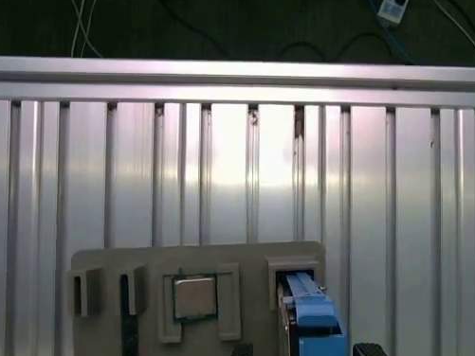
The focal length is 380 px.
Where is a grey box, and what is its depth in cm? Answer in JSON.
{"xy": [193, 293], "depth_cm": 29.8}
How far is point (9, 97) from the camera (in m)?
0.315
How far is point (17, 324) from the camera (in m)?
0.310
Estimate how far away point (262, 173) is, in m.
0.322
